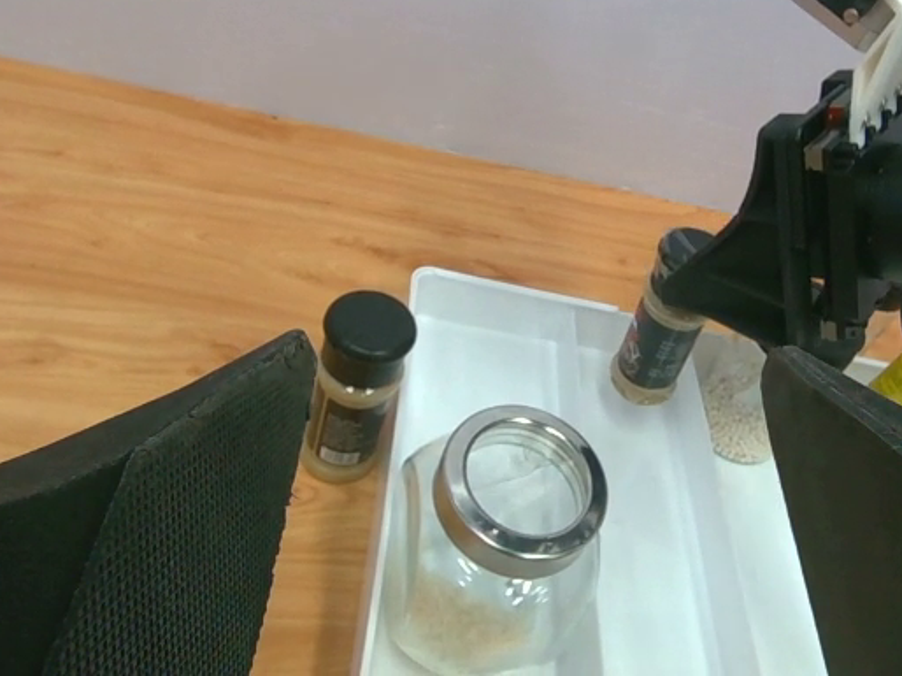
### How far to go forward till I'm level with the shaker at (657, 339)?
147 millimeters

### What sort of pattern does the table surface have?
It has a light brown wood grain with soft, streaky lines.

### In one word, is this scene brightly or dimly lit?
Brightly

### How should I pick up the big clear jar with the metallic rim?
Grip it gently but firmly around its sides and keep it upright, since it looks like glass and has some powdery contents inside.

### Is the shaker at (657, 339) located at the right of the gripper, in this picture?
yes

